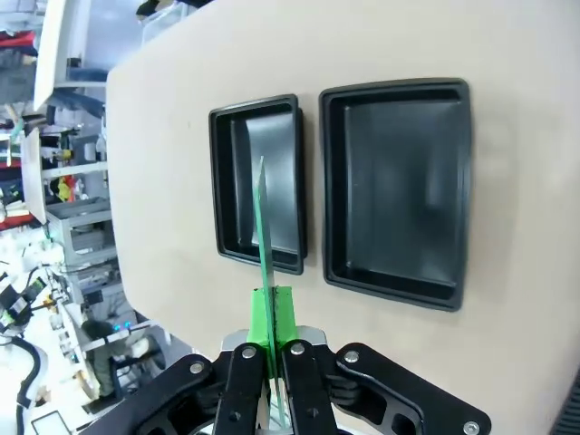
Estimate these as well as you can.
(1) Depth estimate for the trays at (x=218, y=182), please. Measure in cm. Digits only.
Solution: 40.4
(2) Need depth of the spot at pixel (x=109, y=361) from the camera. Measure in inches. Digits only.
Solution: 88.8
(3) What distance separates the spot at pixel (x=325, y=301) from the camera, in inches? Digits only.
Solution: 14.5
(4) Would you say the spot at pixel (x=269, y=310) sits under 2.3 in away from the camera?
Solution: No.
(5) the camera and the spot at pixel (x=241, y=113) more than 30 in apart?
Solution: No.
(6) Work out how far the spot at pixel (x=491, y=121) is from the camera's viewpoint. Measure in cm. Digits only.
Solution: 22.8
